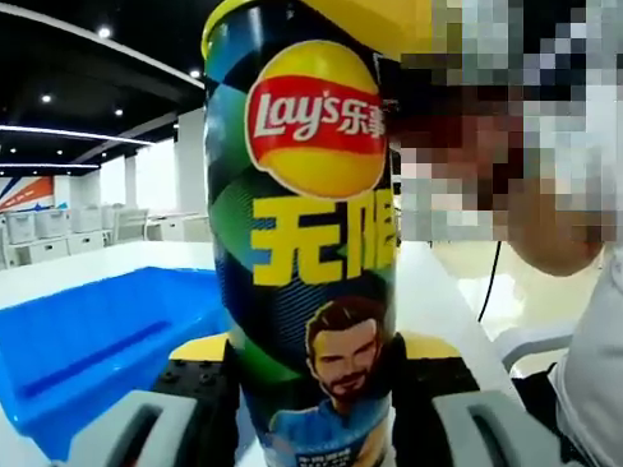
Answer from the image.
farther one between the spot at pixel (300, 129) and the spot at pixel (499, 373) - the spot at pixel (499, 373)
farther from lens, the spot at pixel (215, 7) or the spot at pixel (335, 308) - the spot at pixel (215, 7)
closest between the spot at pixel (150, 149) and the spot at pixel (227, 207) - the spot at pixel (227, 207)
depth at the spot at pixel (367, 222) - 7.0 centimetres
line length the spot at pixel (335, 308) to the spot at pixel (150, 149) - 610.3 centimetres
the spot at pixel (227, 207) to the spot at pixel (367, 222) dist - 3.7 centimetres
d(the spot at pixel (215, 7), the spot at pixel (499, 373)) - 308.9 centimetres
